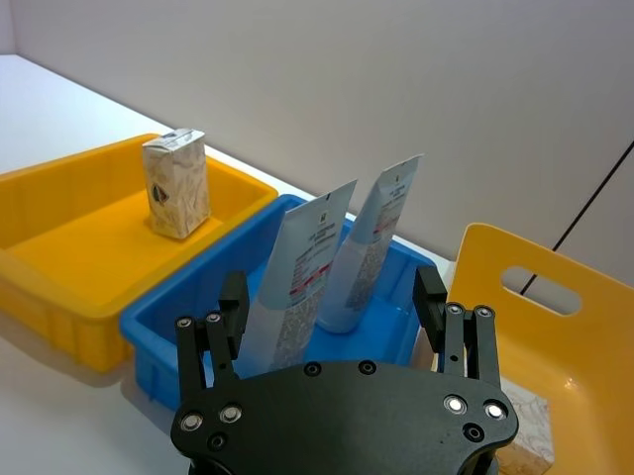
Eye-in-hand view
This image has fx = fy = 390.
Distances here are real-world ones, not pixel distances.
A straight line from the spot at pixel x=502, y=265 to the spot at pixel x=190, y=359 would be 34.2 centimeters long.
A straight line from the spot at pixel x=221, y=96 to the spot at pixel x=213, y=111 would be 3.1 centimeters long.
A straight line from the spot at pixel x=169, y=75 to the spot at pixel x=143, y=64 would be 5.4 centimeters long.
